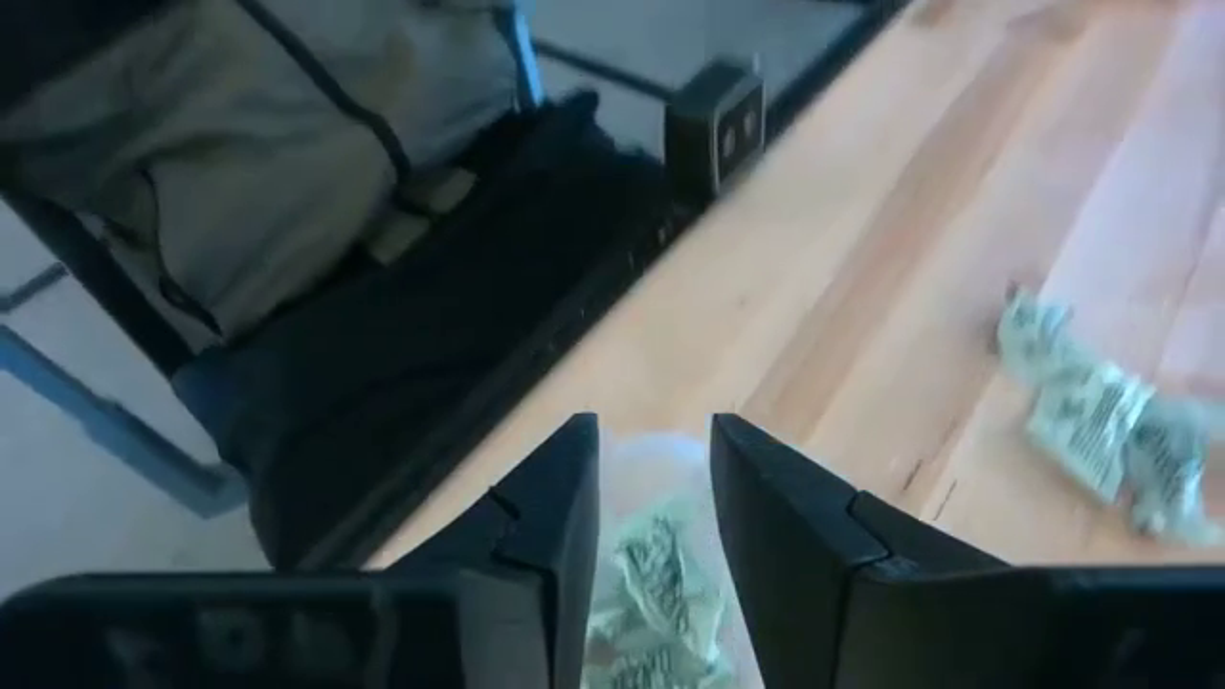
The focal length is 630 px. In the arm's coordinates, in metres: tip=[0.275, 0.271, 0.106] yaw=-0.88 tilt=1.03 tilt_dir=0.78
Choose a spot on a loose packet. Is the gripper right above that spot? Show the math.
Loose packet: pixel (1101, 414)
Where the gripper would land: (691, 597)
Error right in the image ~ 0.146 m
Error up in the image ~ 0.059 m
Image right, in the arm's axes = (cos(yaw), sin(yaw)) = (cos(-0.88), sin(-0.88)) = (0.637, -0.771)
Image up, in the arm's axes = (-sin(yaw), cos(yaw)) = (0.771, 0.637)
Move = error right * image right + error up * image up = 0.146 * (0.637, -0.771) + 0.059 * (0.771, 0.637) = (0.138, -0.075) m
Target = tip + move = (0.275, 0.271) + (0.138, -0.075) = (0.413, 0.196) m
Length of the move = sqrt(0.138**2 + (-0.075)**2) = 0.157 m
Lined up (within 0.02 m)? 0.157 >= 0.02, so no
